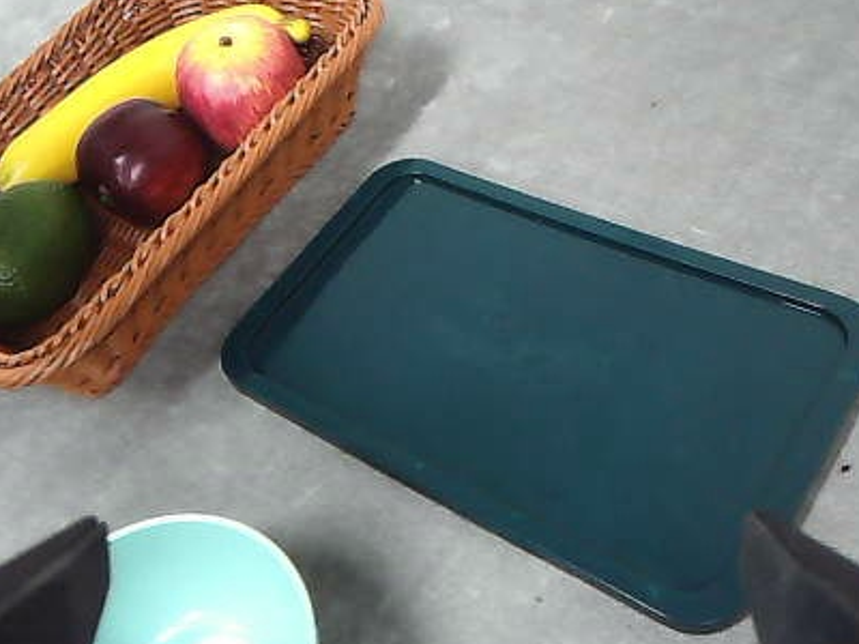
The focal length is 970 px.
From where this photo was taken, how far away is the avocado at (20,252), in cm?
Estimated at 47.5 centimeters.
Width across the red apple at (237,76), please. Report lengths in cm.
It's about 7.0 centimeters across.
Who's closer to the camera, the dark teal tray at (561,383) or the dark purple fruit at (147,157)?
The dark teal tray is closer.
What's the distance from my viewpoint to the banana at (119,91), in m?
I'd say 0.545 meters.
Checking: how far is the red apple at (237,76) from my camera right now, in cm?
It's 49.9 centimeters away.
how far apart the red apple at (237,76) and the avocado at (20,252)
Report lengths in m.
Best guess: 0.139 meters.
